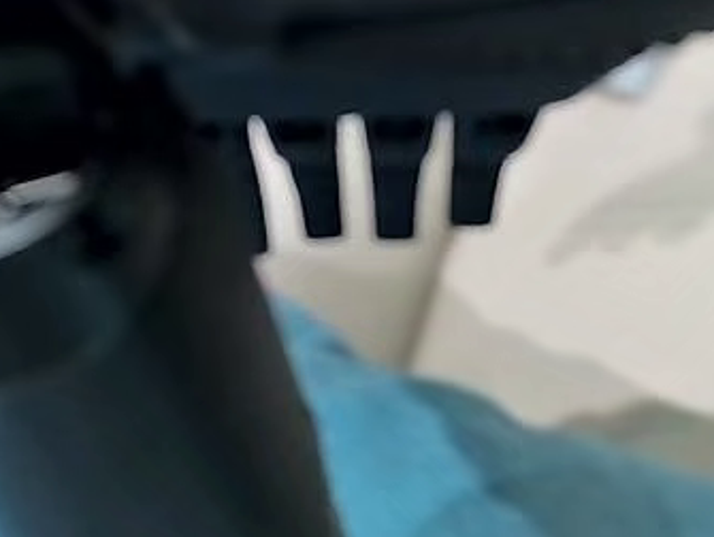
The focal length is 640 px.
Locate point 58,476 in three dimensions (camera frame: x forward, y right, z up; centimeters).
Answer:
(6.8, -3.0, -2.1)

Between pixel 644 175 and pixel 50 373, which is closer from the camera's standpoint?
pixel 50 373

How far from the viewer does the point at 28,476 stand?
2.65 inches

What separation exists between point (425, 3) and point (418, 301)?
35.8 centimetres

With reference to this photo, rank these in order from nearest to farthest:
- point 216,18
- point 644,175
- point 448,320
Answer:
point 216,18 < point 644,175 < point 448,320

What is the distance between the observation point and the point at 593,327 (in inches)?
12.40

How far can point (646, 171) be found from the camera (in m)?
0.31

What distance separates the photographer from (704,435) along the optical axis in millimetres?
255

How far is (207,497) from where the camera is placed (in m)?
0.08

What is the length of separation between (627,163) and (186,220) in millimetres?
306

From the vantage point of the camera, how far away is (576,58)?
56 millimetres

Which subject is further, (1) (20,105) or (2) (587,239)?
(2) (587,239)

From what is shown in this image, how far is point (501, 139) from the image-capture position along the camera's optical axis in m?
0.11

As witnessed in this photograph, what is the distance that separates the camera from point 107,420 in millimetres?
66

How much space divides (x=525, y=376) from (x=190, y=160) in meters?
0.31

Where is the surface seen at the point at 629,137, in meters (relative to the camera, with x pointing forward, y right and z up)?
(0.325, 0.142, 0.068)

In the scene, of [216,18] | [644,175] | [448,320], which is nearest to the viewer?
[216,18]

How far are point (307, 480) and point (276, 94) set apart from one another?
0.186 ft

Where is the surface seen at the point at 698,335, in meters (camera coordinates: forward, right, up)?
(0.269, 0.145, -0.028)

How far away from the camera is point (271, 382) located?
0.08 m

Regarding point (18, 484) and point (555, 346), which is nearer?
point (18, 484)

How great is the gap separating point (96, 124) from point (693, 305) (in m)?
0.28
